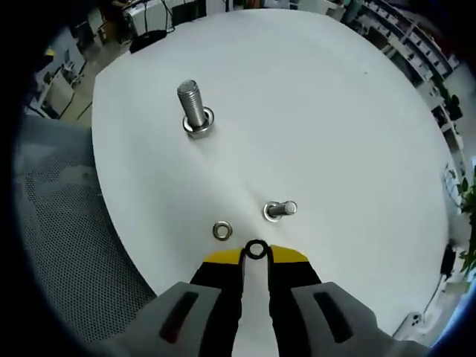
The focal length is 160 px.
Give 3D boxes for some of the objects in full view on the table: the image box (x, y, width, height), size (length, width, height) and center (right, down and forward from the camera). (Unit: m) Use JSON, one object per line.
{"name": "silver metal bolt", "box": [177, 80, 37, 58], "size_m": [0.035, 0.026, 0.068], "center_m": [-0.041, -0.065, 0.146]}

